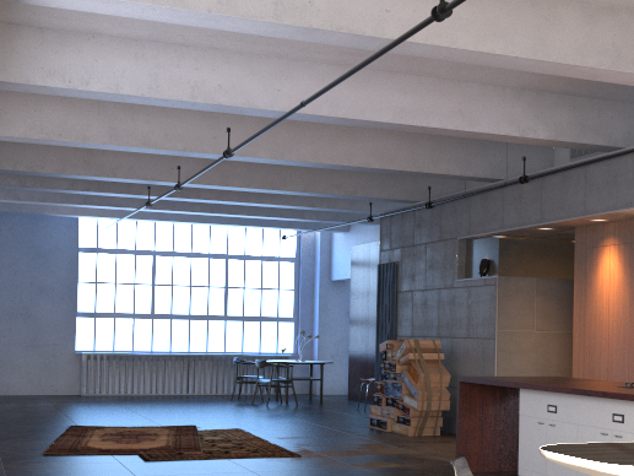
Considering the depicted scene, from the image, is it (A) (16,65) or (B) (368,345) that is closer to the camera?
(A) (16,65)

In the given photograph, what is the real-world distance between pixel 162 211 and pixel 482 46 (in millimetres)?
12663

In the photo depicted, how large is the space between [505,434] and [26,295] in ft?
45.9

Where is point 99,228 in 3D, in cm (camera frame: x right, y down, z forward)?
(-440, -16, 2312)

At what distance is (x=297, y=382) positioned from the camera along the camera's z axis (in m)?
24.0

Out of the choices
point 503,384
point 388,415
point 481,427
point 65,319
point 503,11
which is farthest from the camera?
point 65,319

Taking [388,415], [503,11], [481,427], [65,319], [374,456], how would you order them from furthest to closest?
1. [65,319]
2. [388,415]
3. [374,456]
4. [481,427]
5. [503,11]

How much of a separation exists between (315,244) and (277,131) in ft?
35.4

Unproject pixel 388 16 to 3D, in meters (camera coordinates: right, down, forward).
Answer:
(0.51, -1.57, 7.83)

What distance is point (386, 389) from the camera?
50.3 ft

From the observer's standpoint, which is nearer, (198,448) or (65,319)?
(198,448)

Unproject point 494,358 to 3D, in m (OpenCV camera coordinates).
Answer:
(2.28, 1.55, 13.75)

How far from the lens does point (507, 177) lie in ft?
44.5

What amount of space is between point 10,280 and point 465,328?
11.2 m

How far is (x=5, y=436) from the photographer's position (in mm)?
14007

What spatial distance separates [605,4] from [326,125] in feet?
19.0

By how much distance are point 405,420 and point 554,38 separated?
752 cm

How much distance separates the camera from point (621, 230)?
1197 cm

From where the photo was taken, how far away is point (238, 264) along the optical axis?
23904 mm

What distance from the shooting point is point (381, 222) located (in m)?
18.0

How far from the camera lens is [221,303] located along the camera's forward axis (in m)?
23.7

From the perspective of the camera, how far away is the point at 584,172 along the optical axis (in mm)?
11895

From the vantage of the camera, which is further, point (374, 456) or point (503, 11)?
point (374, 456)
